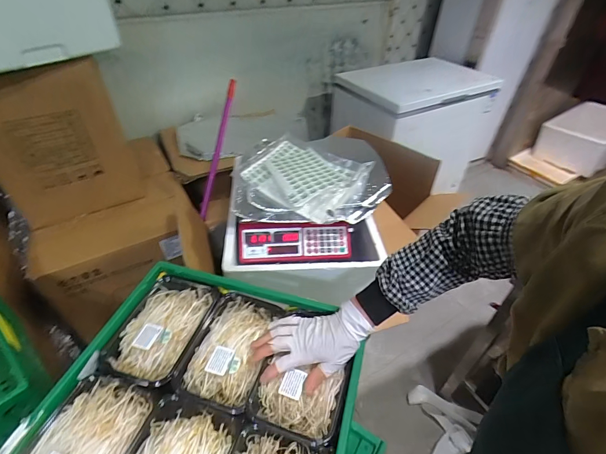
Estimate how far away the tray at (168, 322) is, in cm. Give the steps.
Edge pixels: (187, 280), (126, 379)
Actual size ~ 19.1 cm
Apparent size = sqrt((187 - 126)**2 + (379 - 280)**2) = 116 px
Focal length ~ 330 px
Distance = focal length * actual size / apparent size = 330 * 19.1 / 116 = 54.3 cm
